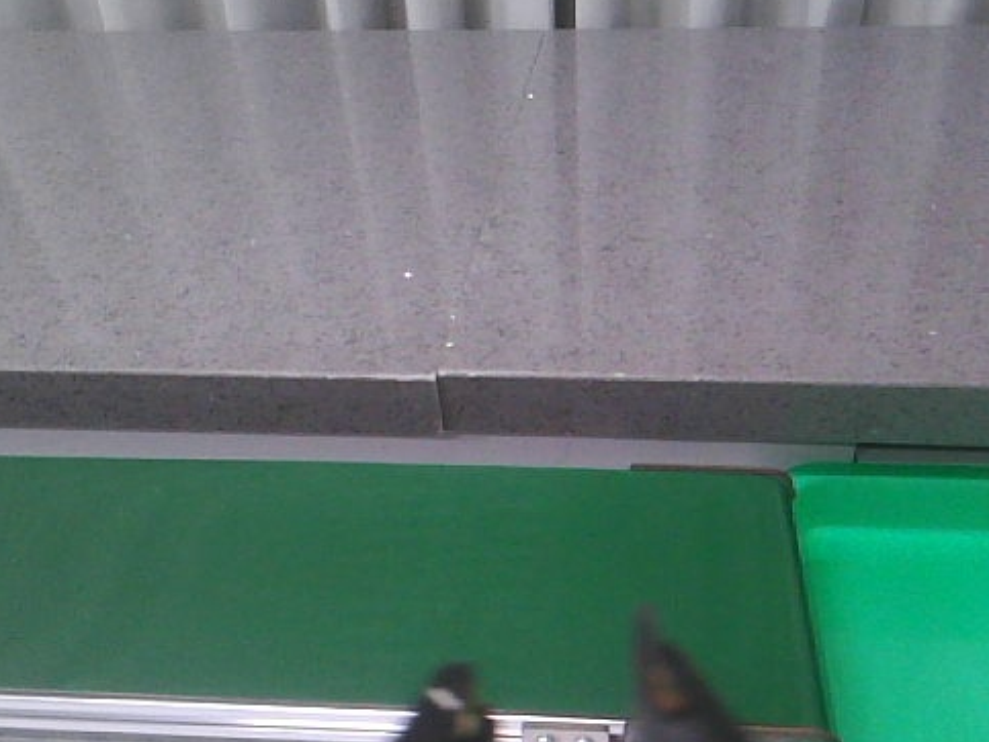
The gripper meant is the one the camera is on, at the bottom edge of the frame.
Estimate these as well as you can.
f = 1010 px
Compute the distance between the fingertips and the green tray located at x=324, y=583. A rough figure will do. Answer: Roughly 13 inches.
